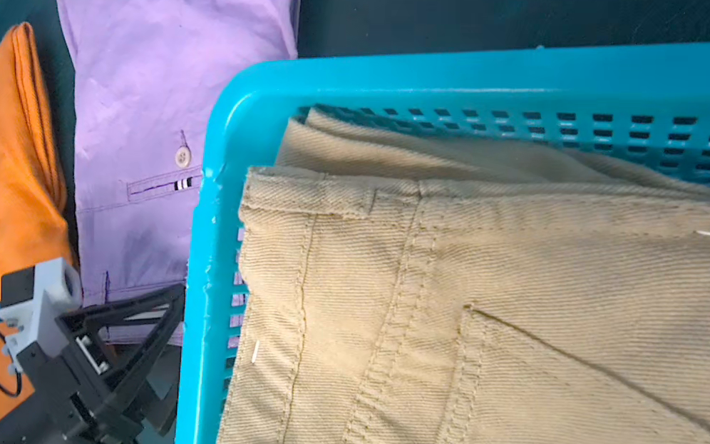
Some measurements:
[request] the spot at (629, 278) further from lens than the spot at (176, 168)
[reply] Nope.
[request] please estimate depth for the spot at (701, 345)
No need to be exact.
[reply] It's roughly 154 mm from the lens.
[request] Compared with the spot at (94, 330), is the spot at (56, 225) closer to the camera?
[reply] Nope.
[request] I wonder if the spot at (281, 373) is further away from the camera than the spot at (26, 26).
[reply] Nope.
[request] So how far is the spot at (94, 330) from the spot at (701, 345)? No need to be exact.
[reply] It's about 295 mm.
